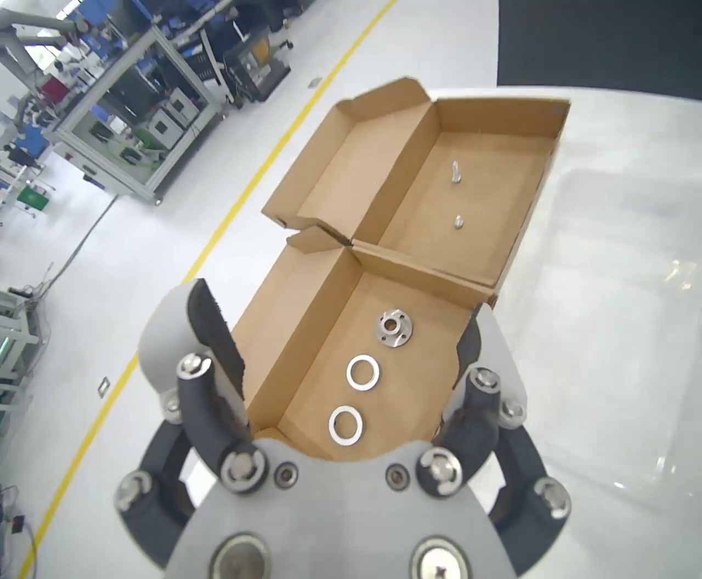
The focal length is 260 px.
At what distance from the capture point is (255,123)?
7.876 feet

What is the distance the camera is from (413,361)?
1.187 feet

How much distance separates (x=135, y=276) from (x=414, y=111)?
2.575 metres

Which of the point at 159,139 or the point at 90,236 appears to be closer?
the point at 159,139

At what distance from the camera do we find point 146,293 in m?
2.020

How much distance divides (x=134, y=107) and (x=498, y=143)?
3575 millimetres

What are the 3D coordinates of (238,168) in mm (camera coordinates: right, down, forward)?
(-876, -1059, 2185)

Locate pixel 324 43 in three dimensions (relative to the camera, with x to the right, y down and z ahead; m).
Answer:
(-0.180, -2.554, 2.551)

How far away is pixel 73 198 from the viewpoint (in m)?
3.844

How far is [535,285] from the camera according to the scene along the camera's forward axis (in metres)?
0.341

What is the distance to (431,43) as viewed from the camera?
6.030 ft

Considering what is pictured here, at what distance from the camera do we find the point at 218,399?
0.255ft

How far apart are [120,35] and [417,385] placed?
12.159ft

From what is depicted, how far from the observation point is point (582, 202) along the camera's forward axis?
13.95 inches

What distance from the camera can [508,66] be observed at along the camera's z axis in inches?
35.67

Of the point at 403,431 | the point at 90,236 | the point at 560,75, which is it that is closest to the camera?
the point at 403,431

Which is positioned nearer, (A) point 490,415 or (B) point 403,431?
(A) point 490,415

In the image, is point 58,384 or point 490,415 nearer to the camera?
point 490,415

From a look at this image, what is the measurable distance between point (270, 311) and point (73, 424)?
2.416m

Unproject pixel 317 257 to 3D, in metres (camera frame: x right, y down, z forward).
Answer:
(-0.046, -0.066, 0.494)

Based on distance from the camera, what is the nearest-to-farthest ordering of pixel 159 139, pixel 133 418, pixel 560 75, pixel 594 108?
pixel 594 108 < pixel 560 75 < pixel 133 418 < pixel 159 139

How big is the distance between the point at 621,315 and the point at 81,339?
3264 millimetres

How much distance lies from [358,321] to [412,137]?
33.0 cm
